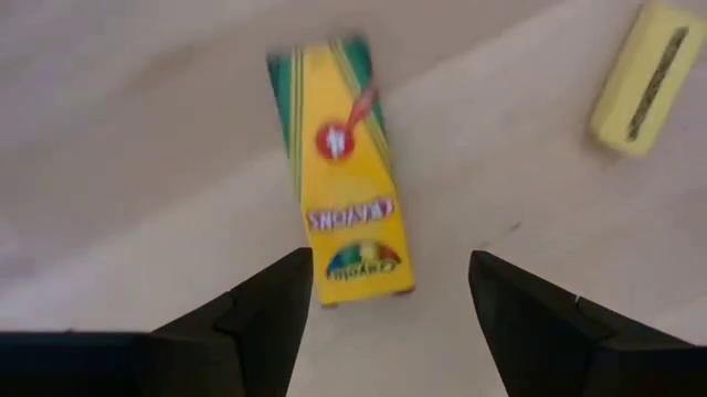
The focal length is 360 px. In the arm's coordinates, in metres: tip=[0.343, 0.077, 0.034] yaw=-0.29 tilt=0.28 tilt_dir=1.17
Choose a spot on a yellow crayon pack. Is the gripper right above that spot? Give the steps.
Yellow crayon pack: at (320, 73)
Spot straight below the gripper: (380, 245)
Error right in the image ~ -0.023 m
Error up in the image ~ 0.065 m
Image right, in the arm's axes = (cos(yaw), sin(yaw)) = (cos(-0.29), sin(-0.29)) = (0.958, -0.286)
Image up, in the arm's axes = (-sin(yaw), cos(yaw)) = (0.286, 0.958)
Move = error right * image right + error up * image up = -0.023 * (0.958, -0.286) + 0.065 * (0.286, 0.958) = (-0.003, 0.069) m
New position = tip + move = (0.343, 0.077) + (-0.003, 0.069) = (0.340, 0.146) m
Distance to move = sqrt((-0.003)**2 + 0.069**2) = 0.069 m
Lined up (within 0.02 m)? 0.069 >= 0.02, so no
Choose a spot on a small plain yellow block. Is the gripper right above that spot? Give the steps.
Small plain yellow block: at (661, 49)
Spot straight below the gripper: (380, 245)
Error right in the image ~ 0.105 m
Error up in the image ~ 0.074 m
Image right, in the arm's axes = (cos(yaw), sin(yaw)) = (cos(-0.29), sin(-0.29)) = (0.958, -0.286)
Image up, in the arm's axes = (-sin(yaw), cos(yaw)) = (0.286, 0.958)
Move = error right * image right + error up * image up = 0.105 * (0.958, -0.286) + 0.074 * (0.286, 0.958) = (0.122, 0.041) m
New position = tip + move = (0.343, 0.077) + (0.122, 0.041) = (0.465, 0.118) m
Distance to move = sqrt(0.122**2 + 0.041**2) = 0.129 m
Lined up (within 0.02 m)? 0.129 >= 0.02, so no
